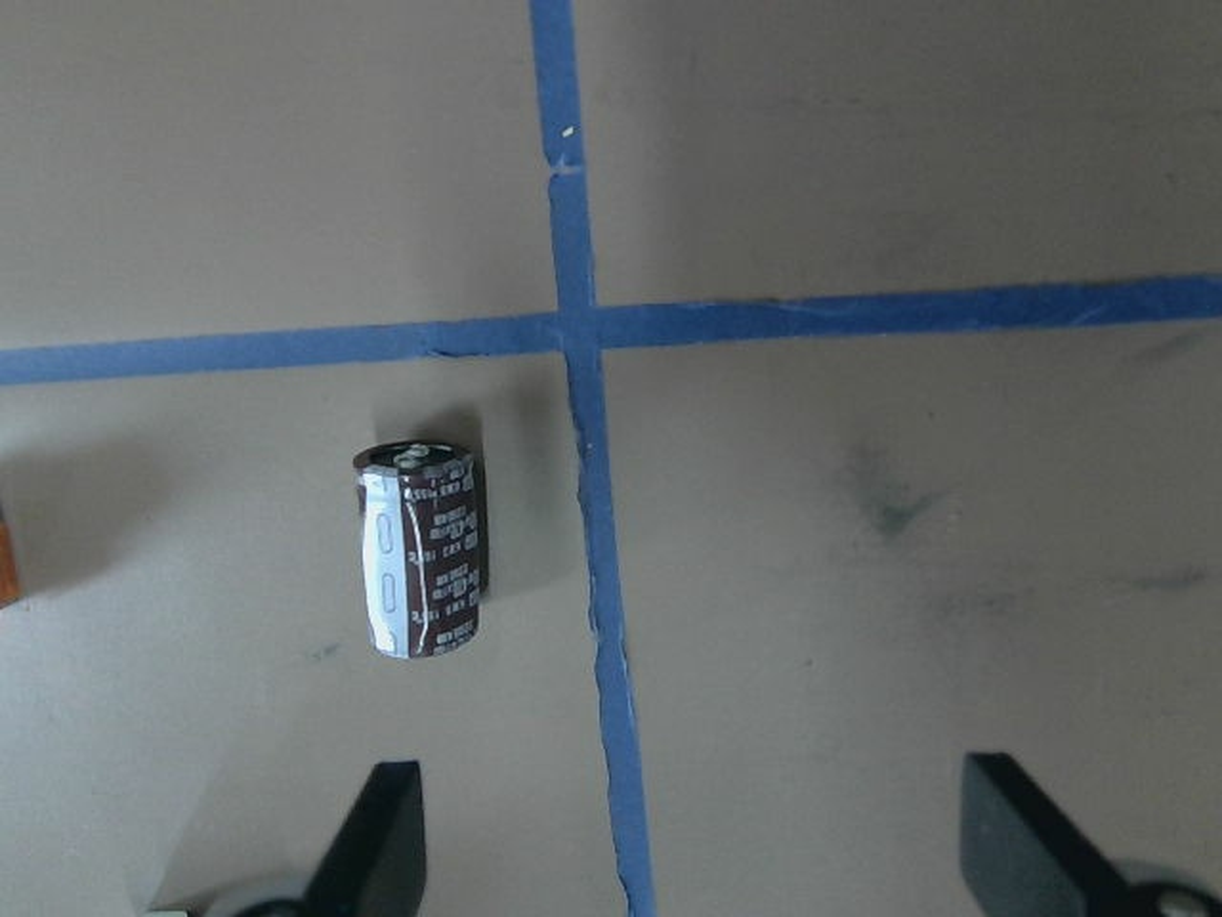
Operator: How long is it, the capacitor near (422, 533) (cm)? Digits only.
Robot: 5.5
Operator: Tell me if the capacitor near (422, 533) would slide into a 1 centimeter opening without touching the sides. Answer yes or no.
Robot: no
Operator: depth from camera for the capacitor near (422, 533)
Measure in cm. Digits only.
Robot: 21.8
